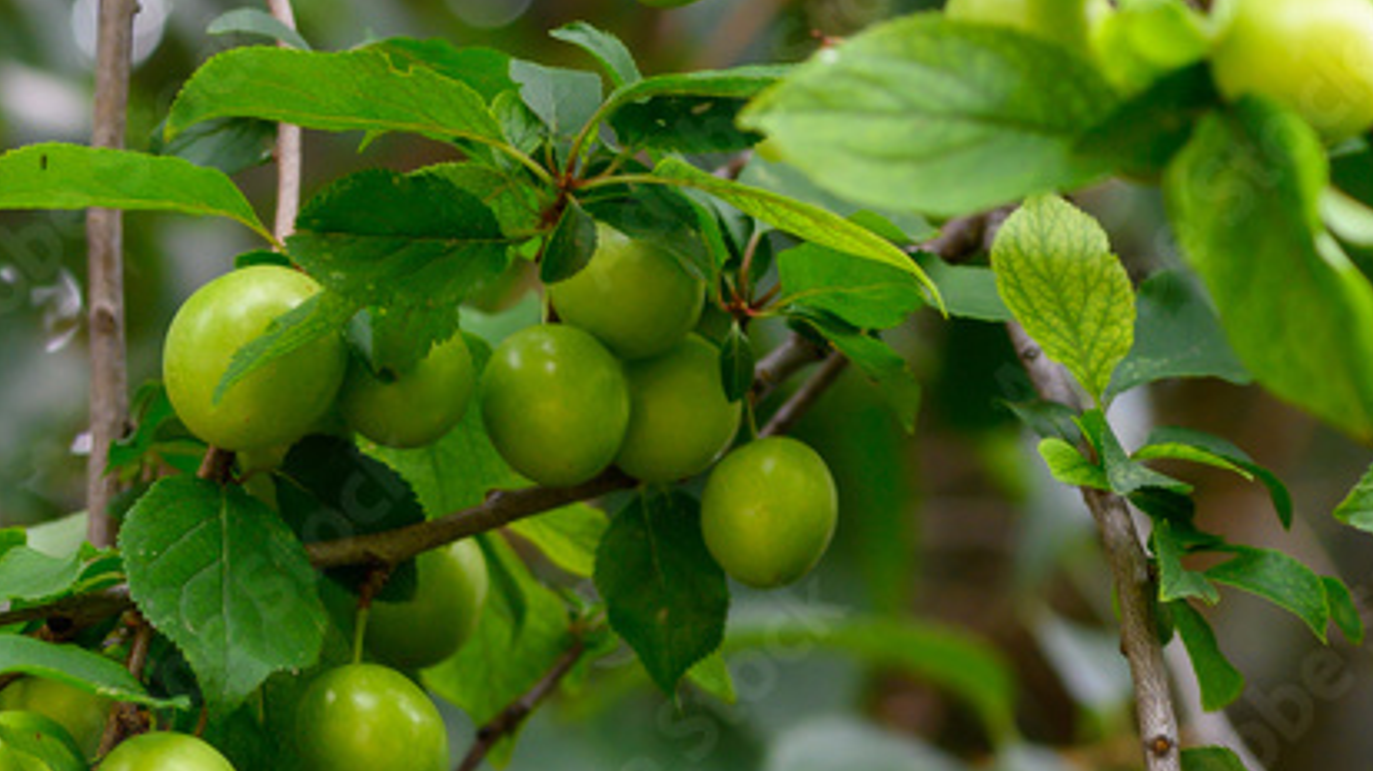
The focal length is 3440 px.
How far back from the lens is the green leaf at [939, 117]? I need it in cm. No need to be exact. approximately 43 centimeters
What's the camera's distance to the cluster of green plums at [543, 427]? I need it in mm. approximately 509 millimeters
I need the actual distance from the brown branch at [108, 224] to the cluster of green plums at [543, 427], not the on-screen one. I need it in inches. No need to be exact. approximately 4 inches
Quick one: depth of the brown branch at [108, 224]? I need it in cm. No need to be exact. approximately 56 centimeters
